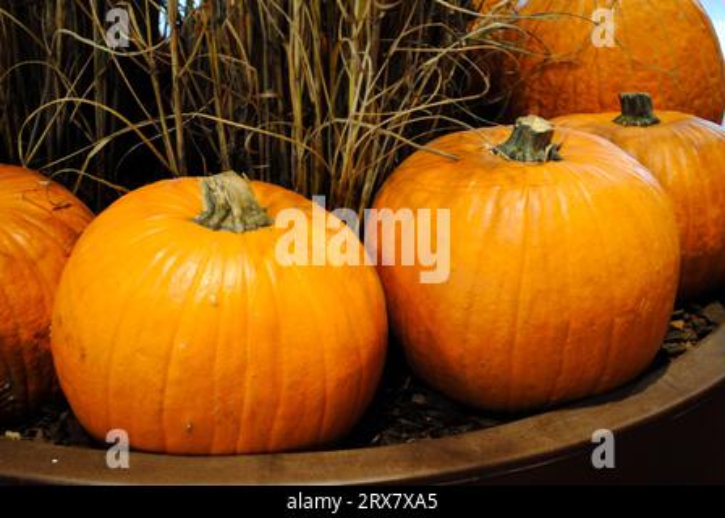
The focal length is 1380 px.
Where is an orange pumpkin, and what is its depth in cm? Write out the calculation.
Location: (214, 326)
Edge pixels: (59, 290), (382, 361)
Apparent span = sqrt((382 - 59)^2 + (361 - 290)^2) = 331 px
Actual span ≈ 26.3 cm
Distance = focal length * actual span / apparent span = 1380 * 26.3 / 331 = 109.6 cm
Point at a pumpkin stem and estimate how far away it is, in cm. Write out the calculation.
Location: (230, 204)
Edge pixels: (201, 186), (269, 225)
Apparent span = sqrt((269 - 201)^2 + (225 - 186)^2) = 78 px
Actual span ≈ 6.4 cm
Distance = focal length * actual span / apparent span = 1380 * 6.4 / 78 = 113.2 cm
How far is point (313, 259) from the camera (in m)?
1.119
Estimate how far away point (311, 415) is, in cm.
111.3
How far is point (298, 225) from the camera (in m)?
1.143
